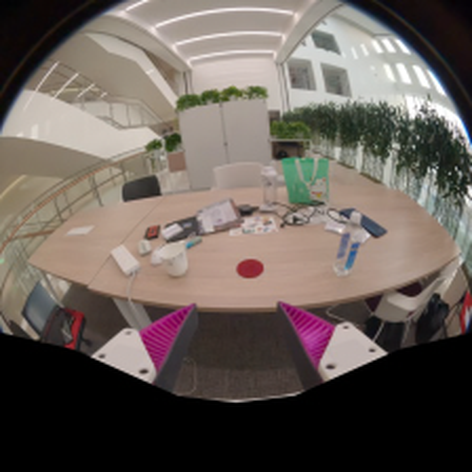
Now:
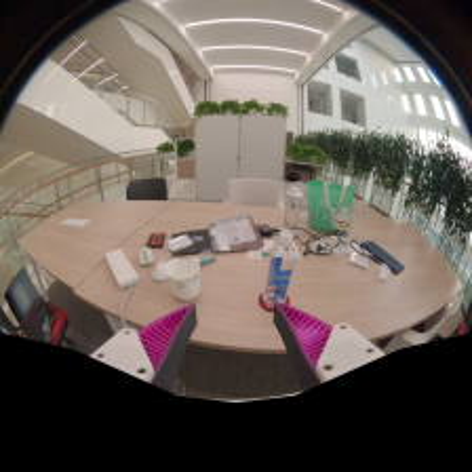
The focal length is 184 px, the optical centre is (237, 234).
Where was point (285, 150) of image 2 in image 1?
[269, 130]
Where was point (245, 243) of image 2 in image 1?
[227, 223]
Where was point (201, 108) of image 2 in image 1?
[182, 102]
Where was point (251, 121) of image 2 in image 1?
[233, 107]
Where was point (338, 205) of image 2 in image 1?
[312, 178]
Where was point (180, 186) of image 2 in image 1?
[173, 179]
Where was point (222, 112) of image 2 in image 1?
[203, 103]
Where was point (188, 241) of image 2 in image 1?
[178, 228]
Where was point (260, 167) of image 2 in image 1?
[247, 150]
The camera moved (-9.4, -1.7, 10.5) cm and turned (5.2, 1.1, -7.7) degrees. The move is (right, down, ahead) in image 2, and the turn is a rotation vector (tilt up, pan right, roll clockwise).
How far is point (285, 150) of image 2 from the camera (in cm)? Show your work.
Match in image 1: (269, 130)
Lens distortion: too large to triangulate
Depth ~ 291.6 cm
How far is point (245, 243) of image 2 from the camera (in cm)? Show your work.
Match in image 1: (227, 223)
Lens distortion: small
Corrected for the turn = (227, 223) rotated by (-5.2, -1.1, 7.7) degrees = (224, 238)
Shift in x = 224 - 245 = -21 px
Pixels from centre = 224 - 237 = -13 px
Depth = (focal length * move right - pixels from centre * move ahead) / shift = (184 * (-9.4) - (-13) * 10.5) / (-21) = (-1729.6 - (-136.5)) / (-21) = -1593.1 / (-21) = 75.9 cm
